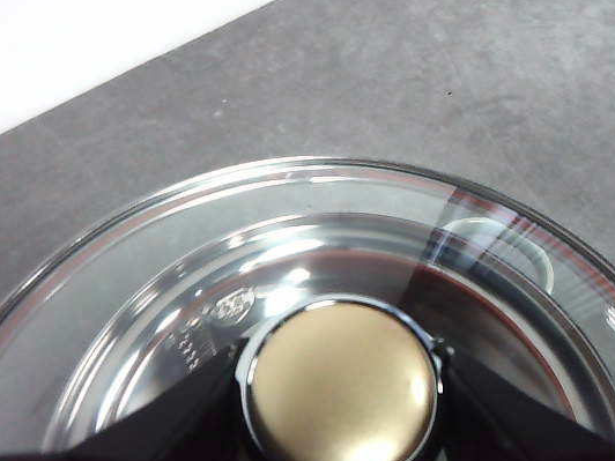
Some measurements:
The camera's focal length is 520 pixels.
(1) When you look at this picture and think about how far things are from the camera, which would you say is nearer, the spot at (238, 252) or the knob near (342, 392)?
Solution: knob near (342, 392)
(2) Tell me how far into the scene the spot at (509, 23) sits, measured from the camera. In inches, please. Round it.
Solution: 27
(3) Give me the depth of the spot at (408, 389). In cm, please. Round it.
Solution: 10
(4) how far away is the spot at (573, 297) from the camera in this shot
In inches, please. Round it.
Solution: 6
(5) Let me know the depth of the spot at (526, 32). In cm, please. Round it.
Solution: 66
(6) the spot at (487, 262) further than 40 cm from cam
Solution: nope
